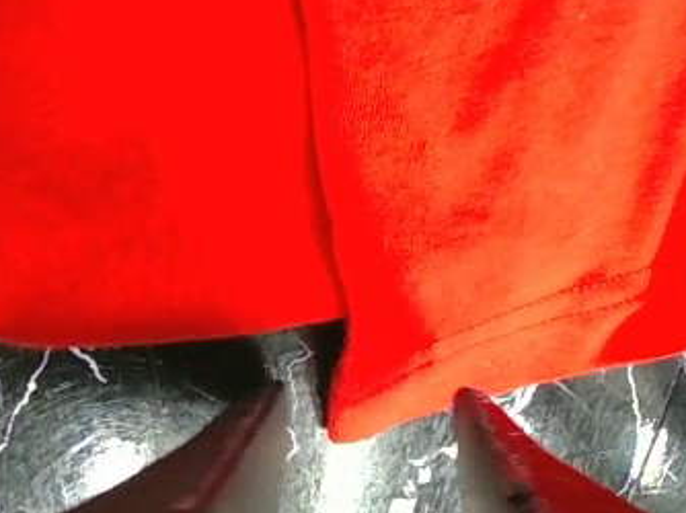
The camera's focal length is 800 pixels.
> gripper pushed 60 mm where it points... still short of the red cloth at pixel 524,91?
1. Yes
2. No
2
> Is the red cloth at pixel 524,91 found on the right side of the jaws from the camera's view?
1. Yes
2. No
1
